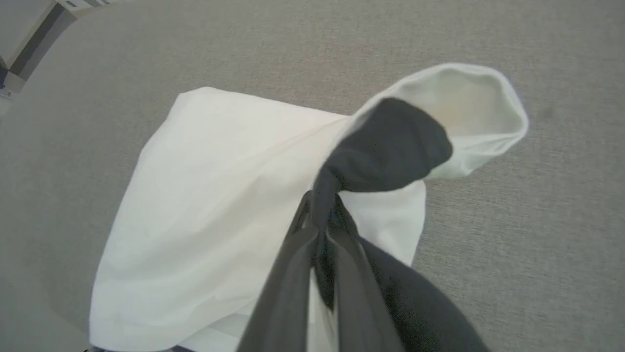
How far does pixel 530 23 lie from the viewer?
203mm

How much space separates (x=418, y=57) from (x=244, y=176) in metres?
0.183

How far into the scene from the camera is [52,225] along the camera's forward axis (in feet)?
0.884

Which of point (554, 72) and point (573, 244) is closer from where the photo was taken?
point (573, 244)

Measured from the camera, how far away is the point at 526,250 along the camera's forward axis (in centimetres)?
14.8

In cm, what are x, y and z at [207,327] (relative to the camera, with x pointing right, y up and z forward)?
(-7.8, -11.2, 17.6)

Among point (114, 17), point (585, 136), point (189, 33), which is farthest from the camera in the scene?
point (114, 17)

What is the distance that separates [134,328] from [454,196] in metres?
0.258

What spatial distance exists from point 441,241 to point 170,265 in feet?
0.653

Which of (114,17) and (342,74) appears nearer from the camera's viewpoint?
(342,74)

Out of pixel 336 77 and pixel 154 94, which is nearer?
pixel 336 77

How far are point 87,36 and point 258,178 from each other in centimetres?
50.9

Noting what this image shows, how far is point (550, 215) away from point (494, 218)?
0.111 ft

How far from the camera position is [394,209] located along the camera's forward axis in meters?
0.157

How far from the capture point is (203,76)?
273 millimetres

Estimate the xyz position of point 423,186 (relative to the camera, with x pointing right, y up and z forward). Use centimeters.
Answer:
(7.5, -0.7, 16.3)

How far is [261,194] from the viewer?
183 millimetres

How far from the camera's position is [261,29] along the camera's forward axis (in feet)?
0.915

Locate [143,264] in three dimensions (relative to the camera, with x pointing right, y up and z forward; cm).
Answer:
(-13.2, -6.8, 18.4)

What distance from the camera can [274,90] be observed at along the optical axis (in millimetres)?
239

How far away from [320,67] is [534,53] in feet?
0.593

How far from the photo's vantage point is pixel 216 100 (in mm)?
232

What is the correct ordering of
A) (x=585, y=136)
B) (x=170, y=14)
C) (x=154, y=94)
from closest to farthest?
(x=585, y=136) → (x=154, y=94) → (x=170, y=14)
